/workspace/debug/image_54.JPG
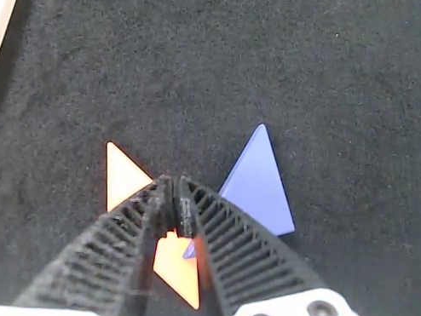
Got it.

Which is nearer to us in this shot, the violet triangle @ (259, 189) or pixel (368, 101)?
The violet triangle @ (259, 189) is in front.

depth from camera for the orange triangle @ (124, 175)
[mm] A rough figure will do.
165 mm from the camera.

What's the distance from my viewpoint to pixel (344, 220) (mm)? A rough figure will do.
184 mm, roughly.

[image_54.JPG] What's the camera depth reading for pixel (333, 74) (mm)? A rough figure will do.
Maybe 201 mm.

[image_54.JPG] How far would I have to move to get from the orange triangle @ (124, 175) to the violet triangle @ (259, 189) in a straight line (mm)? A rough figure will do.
approx 57 mm

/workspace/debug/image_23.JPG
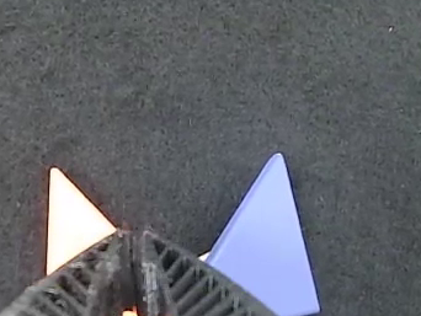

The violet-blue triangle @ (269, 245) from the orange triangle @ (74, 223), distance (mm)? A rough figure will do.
Straight line: 56 mm.

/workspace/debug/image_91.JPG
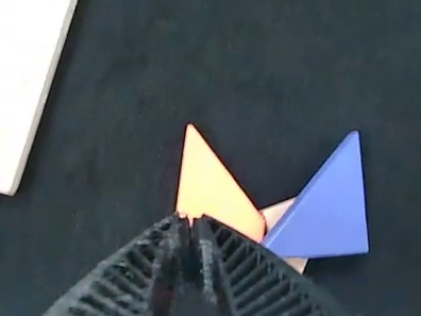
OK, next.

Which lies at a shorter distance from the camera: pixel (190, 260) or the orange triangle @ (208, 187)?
Pixel (190, 260) is closest.

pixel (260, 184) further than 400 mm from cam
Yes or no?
No.

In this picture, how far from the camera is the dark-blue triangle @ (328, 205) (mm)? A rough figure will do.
Around 186 mm.

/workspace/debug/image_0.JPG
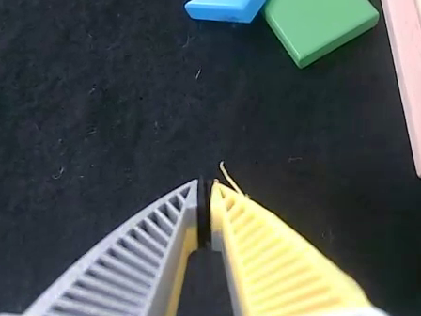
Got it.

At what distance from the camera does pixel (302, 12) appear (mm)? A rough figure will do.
It's about 168 mm away.

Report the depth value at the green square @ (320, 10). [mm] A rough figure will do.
166 mm from the camera.

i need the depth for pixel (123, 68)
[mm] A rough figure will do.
188 mm or so.

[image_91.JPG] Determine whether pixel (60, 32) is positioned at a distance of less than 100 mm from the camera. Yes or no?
No.

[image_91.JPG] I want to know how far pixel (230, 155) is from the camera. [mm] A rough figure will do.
Depth: 199 mm.

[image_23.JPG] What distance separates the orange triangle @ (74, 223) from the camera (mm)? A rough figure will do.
Somewhere near 158 mm.

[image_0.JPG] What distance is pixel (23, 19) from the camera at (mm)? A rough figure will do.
Depth: 208 mm.

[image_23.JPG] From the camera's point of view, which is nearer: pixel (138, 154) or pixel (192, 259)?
It's pixel (192, 259).

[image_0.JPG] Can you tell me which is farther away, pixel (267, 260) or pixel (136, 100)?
pixel (136, 100)

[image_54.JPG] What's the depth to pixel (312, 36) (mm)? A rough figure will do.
204 mm or so.

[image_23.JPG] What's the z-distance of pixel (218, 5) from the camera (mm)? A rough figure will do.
Close to 197 mm.

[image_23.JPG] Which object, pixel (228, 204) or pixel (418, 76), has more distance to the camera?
The farther one is pixel (418, 76).

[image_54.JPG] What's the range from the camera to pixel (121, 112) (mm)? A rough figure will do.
Approximately 176 mm.

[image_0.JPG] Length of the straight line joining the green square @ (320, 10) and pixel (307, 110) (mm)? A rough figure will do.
Around 41 mm, point to point.

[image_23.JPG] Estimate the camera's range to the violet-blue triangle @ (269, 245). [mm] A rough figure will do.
The violet-blue triangle @ (269, 245) sits about 159 mm away.

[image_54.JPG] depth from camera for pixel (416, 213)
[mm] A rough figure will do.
It's 192 mm away.

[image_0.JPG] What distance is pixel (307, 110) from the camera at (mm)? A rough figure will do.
Roughly 164 mm from the viewpoint.

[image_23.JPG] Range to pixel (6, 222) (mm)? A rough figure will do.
159 mm, roughly.

